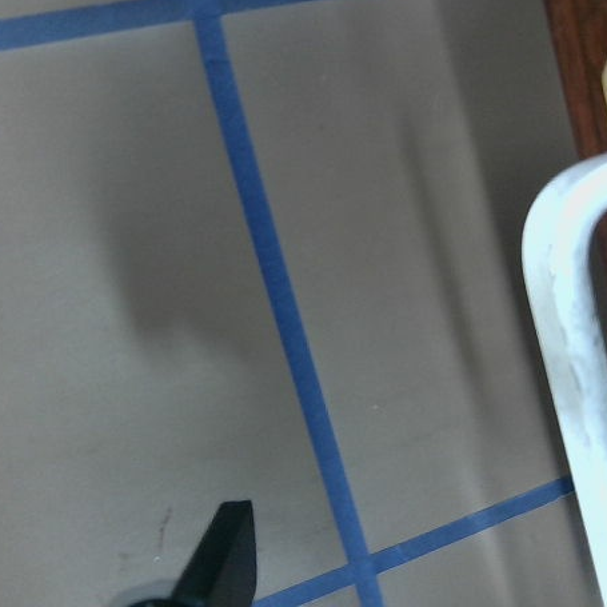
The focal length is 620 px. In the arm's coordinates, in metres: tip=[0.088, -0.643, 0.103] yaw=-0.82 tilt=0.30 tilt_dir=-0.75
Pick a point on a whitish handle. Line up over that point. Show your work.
Whitish handle: pixel (574, 368)
Where the gripper would land: (347, 403)
Gap right in the picture: about 0.020 m
Gap up in the picture: about 0.042 m
Picture right, in the arm's axes = (cos(yaw), sin(yaw)) = (cos(-0.82), sin(-0.82)) = (0.682, -0.731)
Picture up, in the arm's axes = (-sin(yaw), cos(yaw)) = (0.731, 0.682)
Move = gap right * picture right + gap up * picture up = 0.020 * (0.682, -0.731) + 0.042 * (0.731, 0.682) = (0.044, 0.014) m
New position = tip + move = (0.088, -0.643) + (0.044, 0.014) = (0.132, -0.629) m
Length of the move = sqrt(0.044^2 + 0.014^2) = 0.046 m
Lined up already (within 0.02 m)? 0.046 >= 0.02, so no
